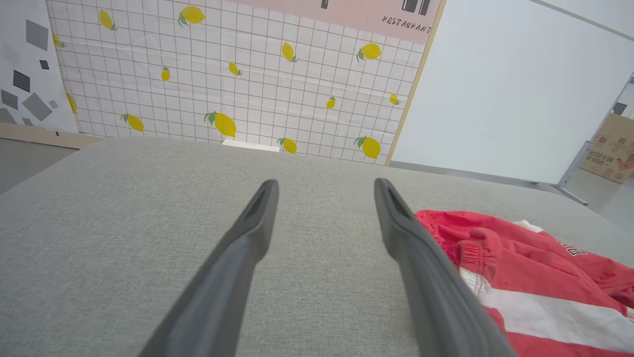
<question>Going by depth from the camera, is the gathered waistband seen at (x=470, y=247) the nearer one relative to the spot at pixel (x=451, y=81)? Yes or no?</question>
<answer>yes</answer>
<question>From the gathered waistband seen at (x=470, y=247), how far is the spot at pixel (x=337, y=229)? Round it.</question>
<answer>Somewhere around 14 centimeters.</answer>
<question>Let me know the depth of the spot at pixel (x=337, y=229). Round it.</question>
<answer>I'd say 29 centimeters.</answer>
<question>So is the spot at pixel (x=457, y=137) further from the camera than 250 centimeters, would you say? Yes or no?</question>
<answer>no</answer>
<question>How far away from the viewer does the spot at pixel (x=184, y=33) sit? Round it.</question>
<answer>77 centimeters from the camera.</answer>
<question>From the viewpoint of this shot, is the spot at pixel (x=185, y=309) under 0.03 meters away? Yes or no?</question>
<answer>no</answer>
